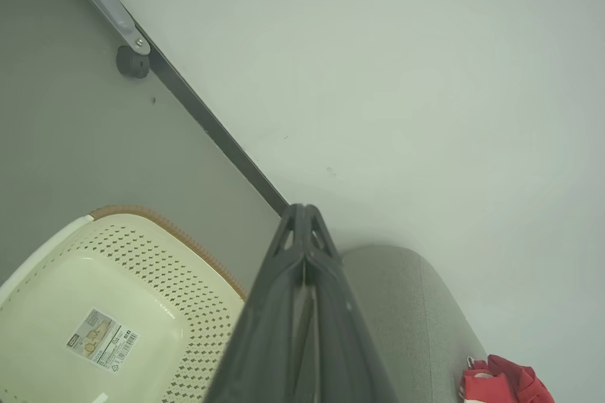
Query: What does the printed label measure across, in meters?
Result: 0.082 m
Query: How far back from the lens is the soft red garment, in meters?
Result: 0.533 m
